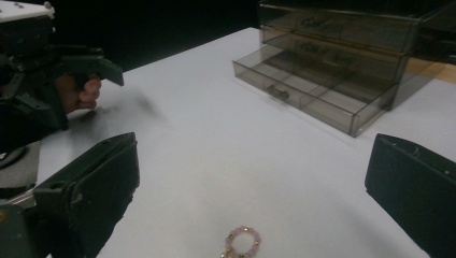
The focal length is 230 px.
Determine the length of the pulled-out bottom drawer located at column 342, row 96. Use cm. No need to be exact.
around 22 cm
